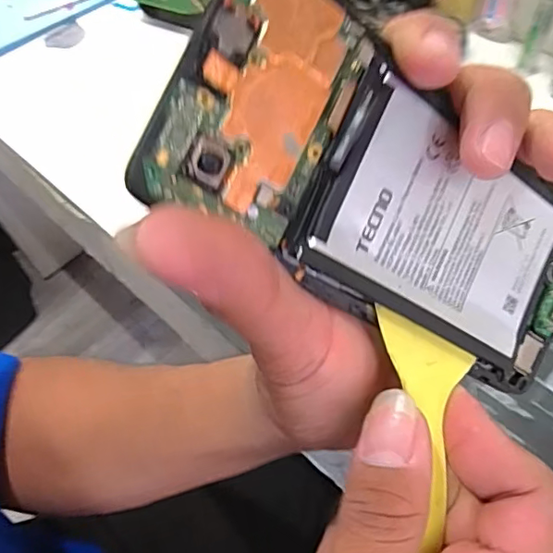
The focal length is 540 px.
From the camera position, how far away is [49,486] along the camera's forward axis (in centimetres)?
30.1

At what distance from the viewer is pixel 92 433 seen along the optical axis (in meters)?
0.276

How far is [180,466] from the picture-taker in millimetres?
263

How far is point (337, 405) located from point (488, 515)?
5.3 cm

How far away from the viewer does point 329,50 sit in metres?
0.143

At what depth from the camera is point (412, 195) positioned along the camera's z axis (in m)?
0.158

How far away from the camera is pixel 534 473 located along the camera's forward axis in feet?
0.501

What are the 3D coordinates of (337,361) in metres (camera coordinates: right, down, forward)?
(0.018, 0.025, 0.156)

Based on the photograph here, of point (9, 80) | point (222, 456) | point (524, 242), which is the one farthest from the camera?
point (9, 80)

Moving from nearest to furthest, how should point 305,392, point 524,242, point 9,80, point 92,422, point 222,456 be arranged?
point 305,392
point 524,242
point 222,456
point 92,422
point 9,80

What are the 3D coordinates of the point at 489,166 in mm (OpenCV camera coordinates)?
(60, -31, 150)

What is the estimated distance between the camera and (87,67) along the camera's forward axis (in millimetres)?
659

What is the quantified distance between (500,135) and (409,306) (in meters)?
0.055

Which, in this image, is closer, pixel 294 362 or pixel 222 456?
pixel 294 362

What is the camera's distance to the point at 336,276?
0.152 meters

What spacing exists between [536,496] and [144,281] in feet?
1.599

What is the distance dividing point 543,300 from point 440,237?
0.058 m

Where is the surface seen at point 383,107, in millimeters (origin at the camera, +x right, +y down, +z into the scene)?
(30, -47, 151)

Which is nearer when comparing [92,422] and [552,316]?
[552,316]

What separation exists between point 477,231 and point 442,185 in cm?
2.1

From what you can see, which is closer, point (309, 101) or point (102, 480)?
point (309, 101)

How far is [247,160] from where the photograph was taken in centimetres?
13.9

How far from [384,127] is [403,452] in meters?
0.092
